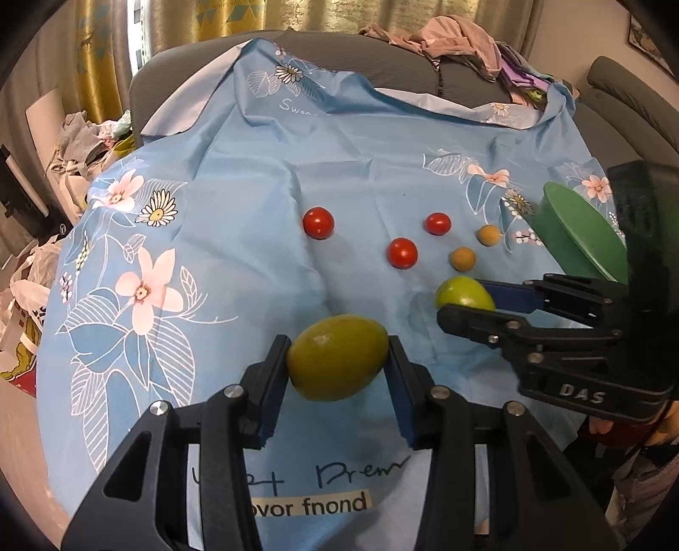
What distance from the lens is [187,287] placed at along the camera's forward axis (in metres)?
0.200

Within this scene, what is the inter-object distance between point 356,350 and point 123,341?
20.2cm

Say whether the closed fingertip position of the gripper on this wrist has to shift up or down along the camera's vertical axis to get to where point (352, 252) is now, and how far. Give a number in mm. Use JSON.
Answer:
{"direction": "up", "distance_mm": 58}

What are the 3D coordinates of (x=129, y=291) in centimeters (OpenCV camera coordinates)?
(-20.1, 1.4, 18.7)

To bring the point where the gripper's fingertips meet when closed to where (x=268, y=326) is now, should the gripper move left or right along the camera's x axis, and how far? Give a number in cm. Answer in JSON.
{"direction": "left", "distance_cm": 5.4}

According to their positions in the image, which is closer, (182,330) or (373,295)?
(182,330)

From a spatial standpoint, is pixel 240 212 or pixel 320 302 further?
pixel 240 212

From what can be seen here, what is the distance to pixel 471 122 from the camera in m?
0.544

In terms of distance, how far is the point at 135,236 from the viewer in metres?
0.212

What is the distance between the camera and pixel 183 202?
25.9cm

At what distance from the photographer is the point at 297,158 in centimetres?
30.0

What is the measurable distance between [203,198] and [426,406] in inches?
11.84

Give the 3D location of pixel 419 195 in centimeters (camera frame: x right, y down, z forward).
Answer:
(10.5, -10.8, 32.2)

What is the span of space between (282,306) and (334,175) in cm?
18.6

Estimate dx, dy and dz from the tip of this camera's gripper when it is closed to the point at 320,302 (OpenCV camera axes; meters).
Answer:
(-0.014, -0.017, 0.047)

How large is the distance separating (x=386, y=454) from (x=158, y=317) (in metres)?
0.202

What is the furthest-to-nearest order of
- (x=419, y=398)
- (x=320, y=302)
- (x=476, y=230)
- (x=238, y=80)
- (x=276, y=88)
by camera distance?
1. (x=276, y=88)
2. (x=238, y=80)
3. (x=476, y=230)
4. (x=320, y=302)
5. (x=419, y=398)

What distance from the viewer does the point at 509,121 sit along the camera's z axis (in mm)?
514

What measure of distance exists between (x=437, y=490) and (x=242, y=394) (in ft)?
0.208

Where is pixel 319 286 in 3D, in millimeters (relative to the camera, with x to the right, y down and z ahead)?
(-15, 7, 186)

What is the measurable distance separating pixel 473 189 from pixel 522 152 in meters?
0.426

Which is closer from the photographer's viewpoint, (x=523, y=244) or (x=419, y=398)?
(x=419, y=398)

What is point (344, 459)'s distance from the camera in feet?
0.443

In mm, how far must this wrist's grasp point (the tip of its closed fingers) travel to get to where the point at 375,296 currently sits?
98

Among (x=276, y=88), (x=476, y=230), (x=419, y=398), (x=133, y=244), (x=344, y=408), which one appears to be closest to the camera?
(x=419, y=398)

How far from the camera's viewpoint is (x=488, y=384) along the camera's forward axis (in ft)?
0.528

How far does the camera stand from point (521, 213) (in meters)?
0.339
